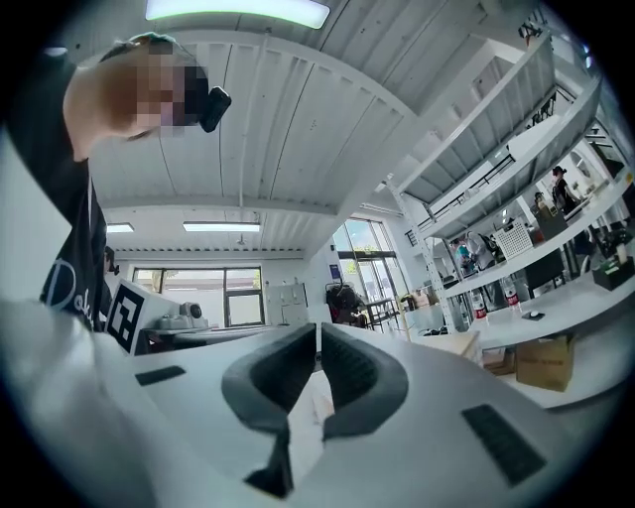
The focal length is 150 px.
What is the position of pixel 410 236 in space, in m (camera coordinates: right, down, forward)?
(4.947, -0.776, 7.083)

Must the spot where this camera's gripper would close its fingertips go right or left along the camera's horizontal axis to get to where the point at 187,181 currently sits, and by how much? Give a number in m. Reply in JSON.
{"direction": "left", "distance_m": 1.712}

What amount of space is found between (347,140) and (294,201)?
50.00 inches

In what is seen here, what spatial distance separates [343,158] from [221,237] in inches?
111.39

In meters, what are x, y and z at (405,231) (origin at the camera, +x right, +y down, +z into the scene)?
(4.824, -1.067, 7.352)

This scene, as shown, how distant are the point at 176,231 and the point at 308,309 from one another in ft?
10.668

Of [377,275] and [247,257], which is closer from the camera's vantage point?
[247,257]

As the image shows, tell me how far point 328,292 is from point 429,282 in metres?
4.954

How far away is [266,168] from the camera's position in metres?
1.757

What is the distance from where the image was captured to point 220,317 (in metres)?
3.015

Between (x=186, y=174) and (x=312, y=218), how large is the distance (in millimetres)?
2271

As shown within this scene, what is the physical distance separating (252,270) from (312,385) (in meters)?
3.696

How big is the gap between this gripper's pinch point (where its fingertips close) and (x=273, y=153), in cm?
200.1

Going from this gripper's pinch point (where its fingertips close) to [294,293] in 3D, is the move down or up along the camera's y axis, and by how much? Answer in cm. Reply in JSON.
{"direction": "down", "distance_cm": 89.8}

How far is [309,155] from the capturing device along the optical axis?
172.2 centimetres

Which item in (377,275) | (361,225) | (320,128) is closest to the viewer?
(320,128)

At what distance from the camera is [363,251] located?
583.7 cm

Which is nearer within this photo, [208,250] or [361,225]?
[208,250]

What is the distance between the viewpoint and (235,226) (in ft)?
6.926

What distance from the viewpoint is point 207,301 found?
3053 mm

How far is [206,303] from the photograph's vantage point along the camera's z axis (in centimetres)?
301.9

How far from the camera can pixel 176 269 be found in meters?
2.974

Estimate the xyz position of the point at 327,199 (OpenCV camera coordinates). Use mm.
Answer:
(216, -919, 2585)

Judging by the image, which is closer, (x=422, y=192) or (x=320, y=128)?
(x=422, y=192)

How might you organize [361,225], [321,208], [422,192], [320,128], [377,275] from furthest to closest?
[361,225] → [377,275] → [321,208] → [320,128] → [422,192]

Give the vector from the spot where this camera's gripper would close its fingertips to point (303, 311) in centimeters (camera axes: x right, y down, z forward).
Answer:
(-27.6, 128.1, 310.5)

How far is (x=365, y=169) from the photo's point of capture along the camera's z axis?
2.027m
